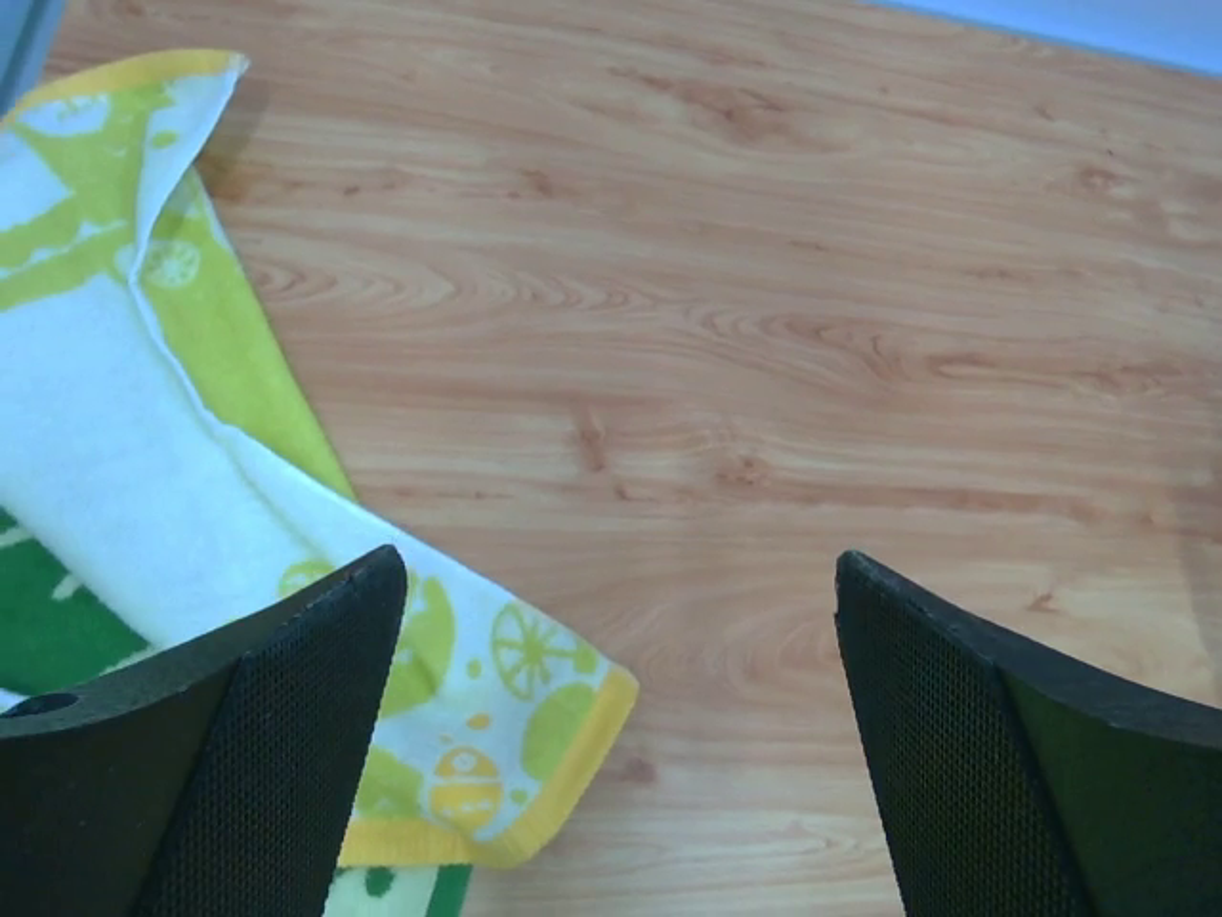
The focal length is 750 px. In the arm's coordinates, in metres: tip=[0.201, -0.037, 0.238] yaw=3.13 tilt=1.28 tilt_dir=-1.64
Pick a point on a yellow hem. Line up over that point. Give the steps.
Yellow hem: pixel (375, 841)
Spot straight below the gripper: (522, 692)
Gap right in the image ≈ -0.058 m
Gap up in the image ≈ -0.064 m
Image right, in the arm's axes = (cos(yaw), sin(yaw)) = (cos(3.13), sin(3.13)) = (-1.000, 0.012)
Image up, in the arm's axes = (-sin(yaw), cos(yaw)) = (-0.012, -1.000)
Move = gap right * image right + gap up * image up = -0.058 * (-1.000, 0.012) + (-0.064) * (-0.012, -1.000) = (0.059, 0.063) m
Goal = tip + move = (0.201, -0.037) + (0.059, 0.063) = (0.260, 0.026) m
Distance to move = sqrt(0.059^2 + 0.063^2) = 0.086 m
Already lined up (within 0.02 m)? 0.086 >= 0.02, so no
